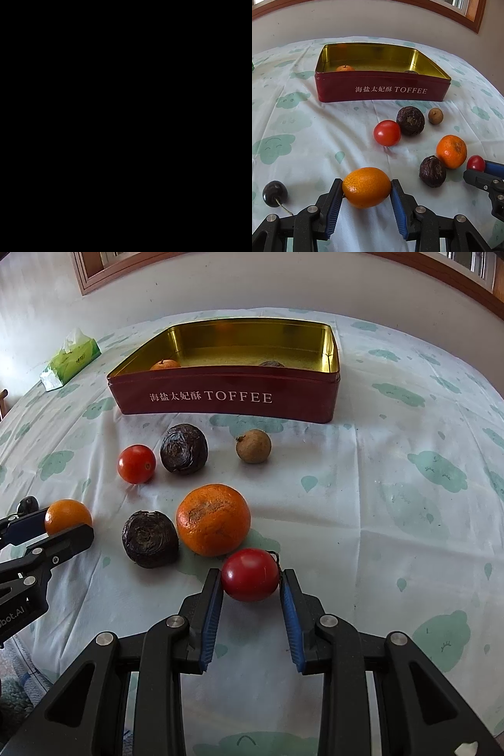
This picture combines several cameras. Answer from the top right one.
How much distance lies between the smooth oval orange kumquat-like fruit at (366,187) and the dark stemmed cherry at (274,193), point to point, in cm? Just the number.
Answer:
8.7
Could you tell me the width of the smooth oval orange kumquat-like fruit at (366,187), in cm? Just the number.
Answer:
3.7
